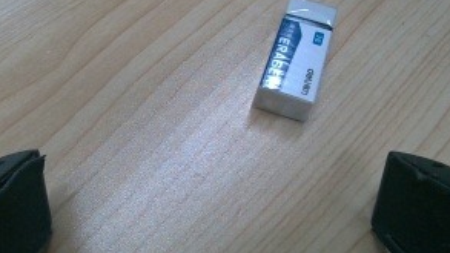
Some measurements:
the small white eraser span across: 1.7 cm
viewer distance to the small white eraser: 10.1 cm
